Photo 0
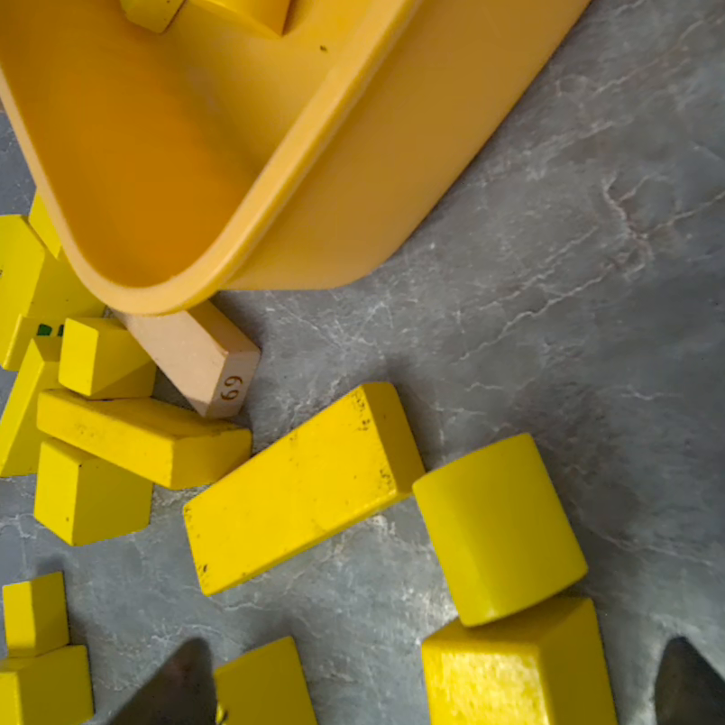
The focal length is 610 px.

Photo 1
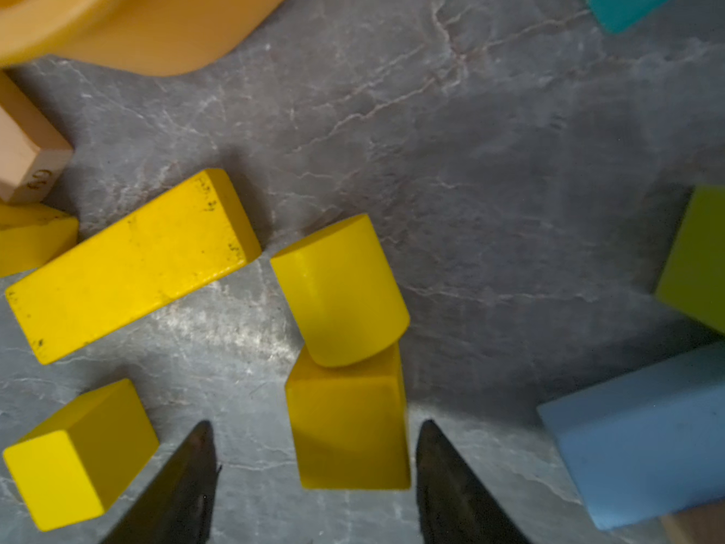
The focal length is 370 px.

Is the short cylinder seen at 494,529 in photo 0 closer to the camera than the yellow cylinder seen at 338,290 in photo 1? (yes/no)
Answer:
No.
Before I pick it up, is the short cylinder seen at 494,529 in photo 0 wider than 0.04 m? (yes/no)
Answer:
No.
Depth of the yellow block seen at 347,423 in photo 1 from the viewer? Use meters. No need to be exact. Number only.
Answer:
0.09
